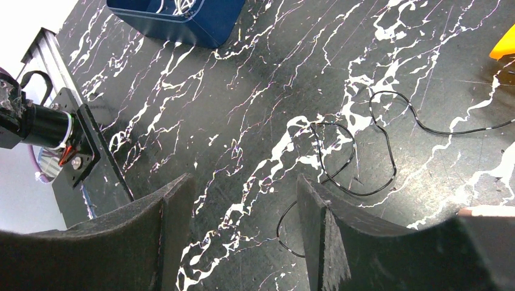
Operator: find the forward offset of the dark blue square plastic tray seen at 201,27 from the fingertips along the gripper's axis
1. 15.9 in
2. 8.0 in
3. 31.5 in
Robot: 2. 8.0 in
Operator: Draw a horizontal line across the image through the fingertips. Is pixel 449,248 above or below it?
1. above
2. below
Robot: 2. below
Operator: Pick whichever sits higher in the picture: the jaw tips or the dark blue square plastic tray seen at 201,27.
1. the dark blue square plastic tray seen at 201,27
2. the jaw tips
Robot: 1. the dark blue square plastic tray seen at 201,27
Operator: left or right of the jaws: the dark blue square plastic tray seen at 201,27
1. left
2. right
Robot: 1. left
